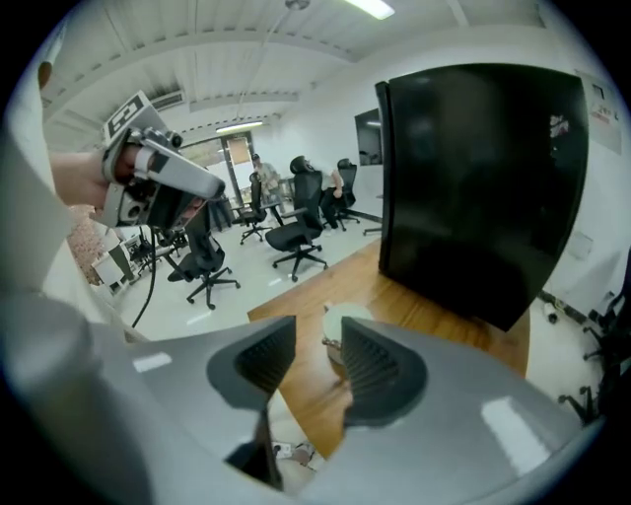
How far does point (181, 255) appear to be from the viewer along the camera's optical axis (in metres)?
2.582

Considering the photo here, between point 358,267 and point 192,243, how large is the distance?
1.397 meters

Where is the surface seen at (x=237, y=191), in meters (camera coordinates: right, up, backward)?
(-2.555, 1.781, -4.242)

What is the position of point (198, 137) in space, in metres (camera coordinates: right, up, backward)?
(-3.327, 3.090, -2.920)

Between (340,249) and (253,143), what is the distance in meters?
4.457

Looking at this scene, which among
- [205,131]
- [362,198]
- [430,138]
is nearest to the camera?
[430,138]

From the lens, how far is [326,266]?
1.608 meters

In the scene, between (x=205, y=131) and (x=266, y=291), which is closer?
(x=266, y=291)

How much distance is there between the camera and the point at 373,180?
2.099 m

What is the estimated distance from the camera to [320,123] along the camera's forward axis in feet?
7.864

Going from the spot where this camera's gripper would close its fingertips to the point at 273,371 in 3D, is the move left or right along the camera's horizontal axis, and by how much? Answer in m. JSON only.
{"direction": "left", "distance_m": 0.022}

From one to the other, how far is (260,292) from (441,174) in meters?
1.594

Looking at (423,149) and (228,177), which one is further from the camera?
(228,177)

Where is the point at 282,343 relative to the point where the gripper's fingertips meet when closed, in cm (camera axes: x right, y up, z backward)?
(-1.7, -1.3, 1.7)

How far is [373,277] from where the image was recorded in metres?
0.430

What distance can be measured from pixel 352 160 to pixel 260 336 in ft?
8.762

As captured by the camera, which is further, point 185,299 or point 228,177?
point 228,177

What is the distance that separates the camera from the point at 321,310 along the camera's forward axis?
0.360 meters

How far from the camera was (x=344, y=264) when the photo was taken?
503mm

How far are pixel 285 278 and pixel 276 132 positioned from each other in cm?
455.0

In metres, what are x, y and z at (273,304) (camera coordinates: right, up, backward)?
(-0.123, -0.159, -0.393)

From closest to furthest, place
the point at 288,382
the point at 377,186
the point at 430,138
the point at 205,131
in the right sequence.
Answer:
the point at 430,138
the point at 288,382
the point at 377,186
the point at 205,131

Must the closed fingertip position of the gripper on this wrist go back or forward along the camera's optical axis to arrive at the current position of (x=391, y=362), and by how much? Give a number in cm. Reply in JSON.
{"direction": "back", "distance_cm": 4.7}

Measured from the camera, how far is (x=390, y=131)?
0.790ft

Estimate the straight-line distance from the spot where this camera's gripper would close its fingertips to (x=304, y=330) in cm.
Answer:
25.2

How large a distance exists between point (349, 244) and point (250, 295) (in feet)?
4.531

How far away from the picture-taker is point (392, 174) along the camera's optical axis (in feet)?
0.935
